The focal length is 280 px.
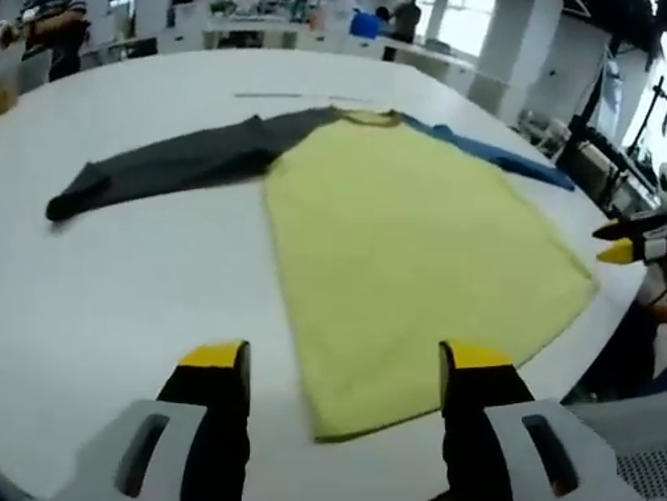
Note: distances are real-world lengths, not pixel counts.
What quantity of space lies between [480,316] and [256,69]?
2.325 ft

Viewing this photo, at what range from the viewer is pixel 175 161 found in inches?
10.56

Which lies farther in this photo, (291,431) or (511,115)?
(511,115)

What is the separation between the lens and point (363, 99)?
1.681 feet

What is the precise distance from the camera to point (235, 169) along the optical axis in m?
0.277

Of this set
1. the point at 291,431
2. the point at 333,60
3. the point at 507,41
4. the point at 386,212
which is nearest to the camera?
the point at 291,431

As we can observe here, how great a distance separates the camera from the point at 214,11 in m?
3.309

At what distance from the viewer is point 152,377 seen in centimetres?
13.0

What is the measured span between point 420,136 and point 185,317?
0.419 m

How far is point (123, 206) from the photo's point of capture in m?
0.213

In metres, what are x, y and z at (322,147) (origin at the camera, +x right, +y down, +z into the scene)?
(-0.014, -0.129, 0.335)

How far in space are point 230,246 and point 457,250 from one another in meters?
0.200

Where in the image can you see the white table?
[68,298]

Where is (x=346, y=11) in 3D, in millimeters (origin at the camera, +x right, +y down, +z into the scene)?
(95, -2064, 1780)

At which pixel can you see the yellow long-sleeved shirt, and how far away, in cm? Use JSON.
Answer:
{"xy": [418, 258], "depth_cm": 23.2}

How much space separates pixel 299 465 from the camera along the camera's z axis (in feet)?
0.382

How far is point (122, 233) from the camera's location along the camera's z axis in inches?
7.61

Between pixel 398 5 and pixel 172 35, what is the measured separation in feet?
12.248

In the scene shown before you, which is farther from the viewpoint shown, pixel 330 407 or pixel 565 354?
pixel 565 354
